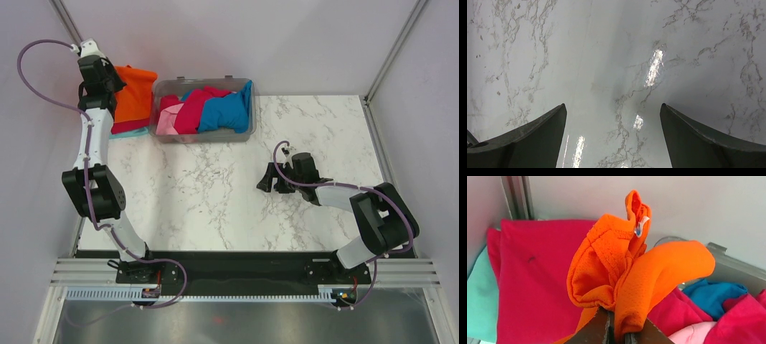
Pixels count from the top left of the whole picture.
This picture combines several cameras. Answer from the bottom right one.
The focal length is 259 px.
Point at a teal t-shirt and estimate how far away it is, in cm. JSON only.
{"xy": [469, 301], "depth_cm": 38.5}
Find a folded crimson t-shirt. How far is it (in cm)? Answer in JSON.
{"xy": [535, 281], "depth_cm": 39.6}
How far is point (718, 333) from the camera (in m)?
0.393
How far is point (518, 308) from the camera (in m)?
0.371
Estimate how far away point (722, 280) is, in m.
0.478
